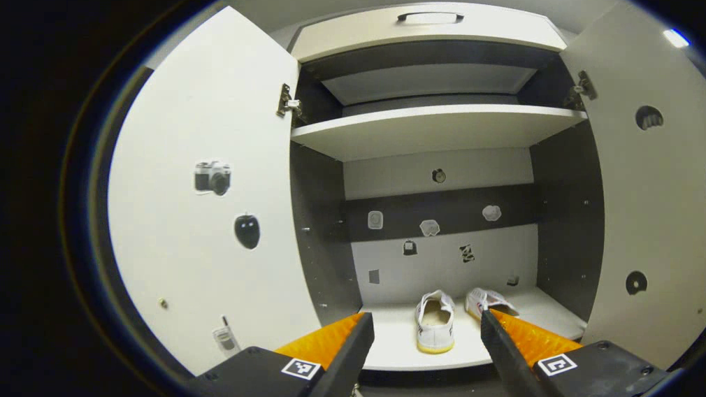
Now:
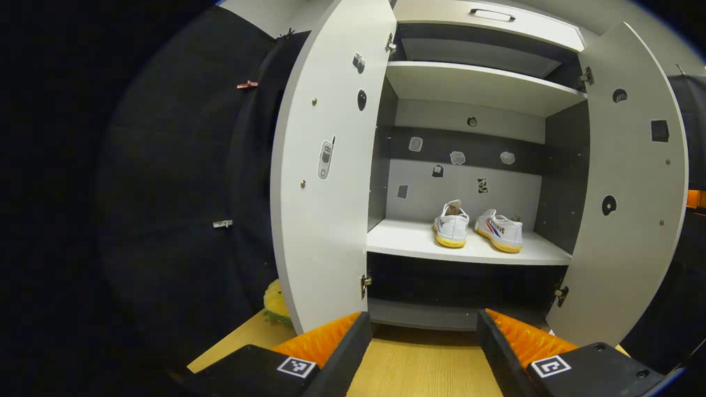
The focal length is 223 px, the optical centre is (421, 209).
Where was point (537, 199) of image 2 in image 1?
[536, 253]
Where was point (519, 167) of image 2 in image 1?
[508, 220]
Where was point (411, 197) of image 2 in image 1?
[385, 281]
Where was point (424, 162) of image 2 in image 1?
[391, 240]
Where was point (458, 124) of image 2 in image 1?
[421, 183]
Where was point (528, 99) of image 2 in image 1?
[503, 132]
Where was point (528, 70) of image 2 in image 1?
[495, 88]
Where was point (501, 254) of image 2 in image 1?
hidden
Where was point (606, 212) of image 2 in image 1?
[632, 290]
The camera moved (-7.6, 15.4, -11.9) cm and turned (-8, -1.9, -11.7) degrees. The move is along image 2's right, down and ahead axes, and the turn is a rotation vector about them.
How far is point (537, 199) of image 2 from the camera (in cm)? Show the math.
In image 1: (536, 253)
Lens distortion: too large to triangulate
Estimated depth ≈ 64.8 cm
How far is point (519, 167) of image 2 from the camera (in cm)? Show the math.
In image 1: (508, 220)
Lens distortion: too large to triangulate
Estimated depth ≈ 64.4 cm
